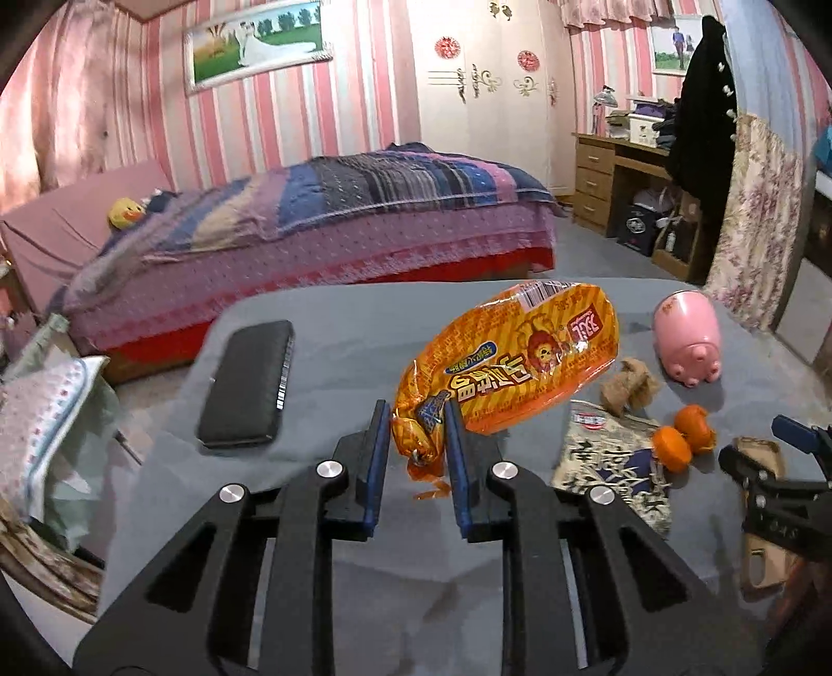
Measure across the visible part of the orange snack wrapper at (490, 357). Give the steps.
Actual span: about 5.6 cm
Edge pixels: (463, 314), (528, 417)
Apparent span = sqrt((528 - 463)^2 + (417 - 314)^2) = 122 px
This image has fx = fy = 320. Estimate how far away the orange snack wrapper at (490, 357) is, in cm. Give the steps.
Distance = focal length * actual span / apparent span = 320 * 5.6 / 122 = 14.7 cm
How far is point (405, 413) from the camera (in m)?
0.12
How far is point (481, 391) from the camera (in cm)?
13.3
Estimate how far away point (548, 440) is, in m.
0.21
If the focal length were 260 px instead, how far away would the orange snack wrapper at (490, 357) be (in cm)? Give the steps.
Distance = focal length * actual span / apparent span = 260 * 5.6 / 122 = 11.9 cm
